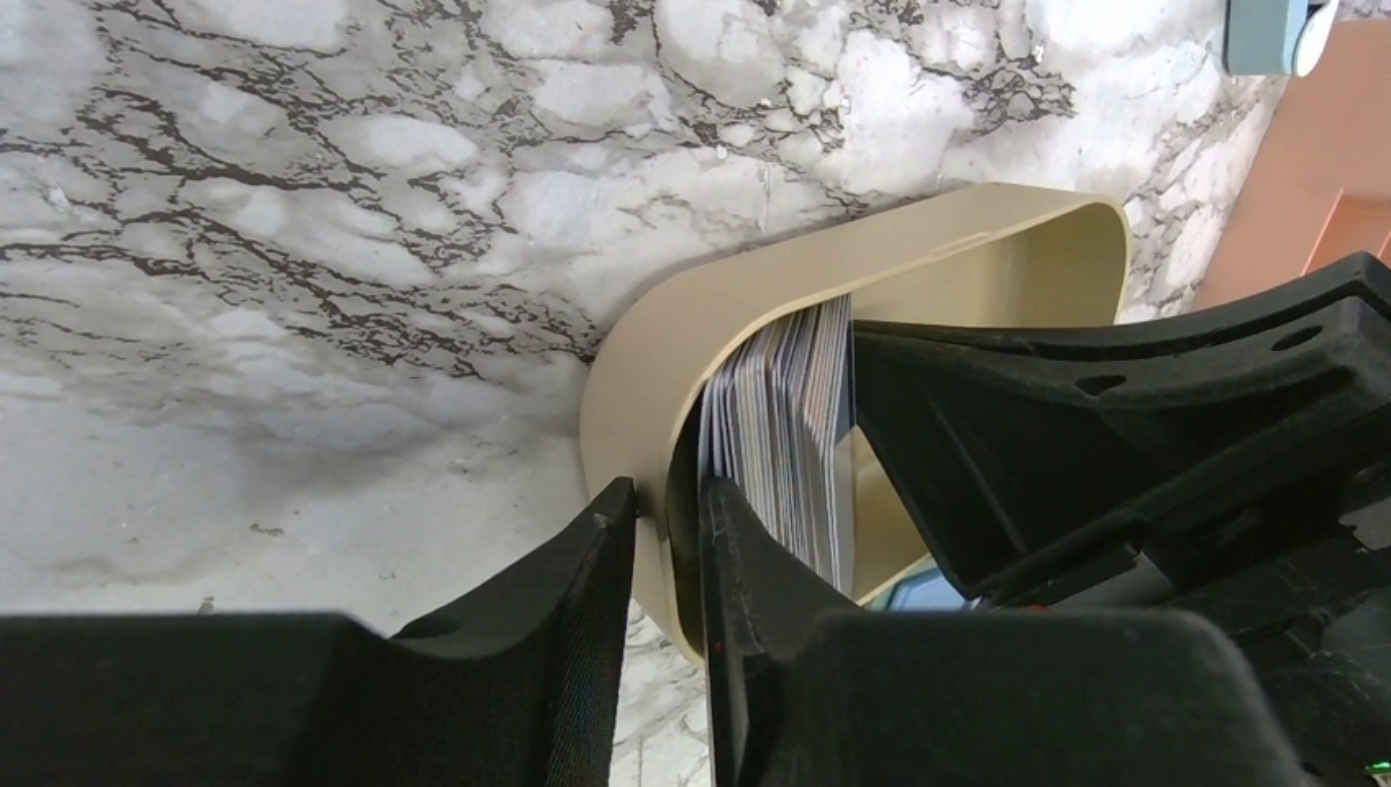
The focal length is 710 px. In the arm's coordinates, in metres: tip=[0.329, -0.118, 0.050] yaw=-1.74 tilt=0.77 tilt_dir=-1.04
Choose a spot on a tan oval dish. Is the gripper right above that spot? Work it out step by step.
Tan oval dish: pixel (919, 246)
Going straight down, the gripper lands at: (623, 458)
Offset right in the image ≈ 0.075 m
Offset up in the image ≈ 0.042 m
Image right, in the arm's axes = (cos(yaw), sin(yaw)) = (cos(-1.74), sin(-1.74)) = (-0.168, -0.986)
Image up, in the arm's axes = (-sin(yaw), cos(yaw)) = (0.986, -0.168)
Move = offset right * image right + offset up * image up = 0.075 * (-0.168, -0.986) + 0.042 * (0.986, -0.168) = (0.029, -0.081) m
New position = tip + move = (0.329, -0.118) + (0.029, -0.081) = (0.358, -0.199) m
Distance to move = sqrt(0.029^2 + (-0.081)^2) = 0.086 m
Lined up (within 0.02 m)? 0.086 >= 0.02, so no
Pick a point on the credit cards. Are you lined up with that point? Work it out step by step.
Credit cards: pixel (791, 430)
Going straight down, the gripper lands at: (623, 458)
Offset right in the image ≈ 0.037 m
Offset up in the image ≈ 0.002 m
Image right, in the arm's axes = (cos(yaw), sin(yaw)) = (cos(-1.74), sin(-1.74)) = (-0.168, -0.986)
Image up, in the arm's axes = (-sin(yaw), cos(yaw)) = (0.986, -0.168)
Move = offset right * image right + offset up * image up = 0.037 * (-0.168, -0.986) + 0.002 * (0.986, -0.168) = (-0.004, -0.037) m
New position = tip + move = (0.329, -0.118) + (-0.004, -0.037) = (0.325, -0.155) m
Distance to move = sqrt((-0.004)^2 + (-0.037)^2) = 0.037 m
Lined up (within 0.02 m)? 0.037 >= 0.02, so no
